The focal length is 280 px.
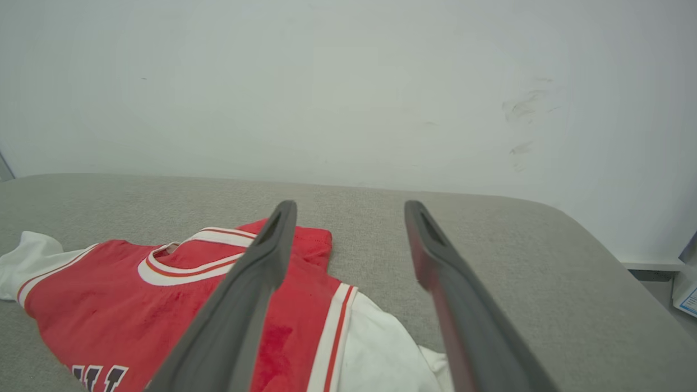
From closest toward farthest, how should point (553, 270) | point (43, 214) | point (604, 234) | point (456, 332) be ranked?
point (456, 332)
point (553, 270)
point (43, 214)
point (604, 234)

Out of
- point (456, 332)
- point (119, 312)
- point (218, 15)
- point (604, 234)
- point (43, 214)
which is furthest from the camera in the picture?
point (604, 234)

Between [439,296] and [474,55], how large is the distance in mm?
581

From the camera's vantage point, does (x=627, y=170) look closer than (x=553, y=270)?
No

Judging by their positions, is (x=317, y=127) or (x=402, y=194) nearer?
(x=402, y=194)

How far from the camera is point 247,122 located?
636 mm

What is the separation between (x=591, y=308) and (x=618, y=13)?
1.802 feet

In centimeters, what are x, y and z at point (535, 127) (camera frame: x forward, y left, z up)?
(57.1, -39.8, 14.8)

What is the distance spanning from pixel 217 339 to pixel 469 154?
2.119 ft

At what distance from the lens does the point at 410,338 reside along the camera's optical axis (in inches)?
8.41

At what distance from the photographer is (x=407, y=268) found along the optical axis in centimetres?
29.7

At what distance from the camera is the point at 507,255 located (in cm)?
32.4

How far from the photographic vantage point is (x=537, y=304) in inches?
10.35

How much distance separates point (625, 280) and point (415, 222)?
14.11 inches

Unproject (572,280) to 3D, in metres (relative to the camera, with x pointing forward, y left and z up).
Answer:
(0.291, -0.245, -0.092)

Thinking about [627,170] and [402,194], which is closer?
[402,194]

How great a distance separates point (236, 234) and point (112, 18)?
0.649 meters

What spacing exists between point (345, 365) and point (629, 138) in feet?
2.479

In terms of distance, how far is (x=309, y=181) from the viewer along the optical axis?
694 mm

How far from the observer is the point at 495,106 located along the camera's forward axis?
0.561 m

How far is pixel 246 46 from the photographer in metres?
0.558

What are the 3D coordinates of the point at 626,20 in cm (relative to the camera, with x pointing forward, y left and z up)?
(46.2, -51.1, 32.2)

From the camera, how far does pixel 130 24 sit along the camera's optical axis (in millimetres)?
560
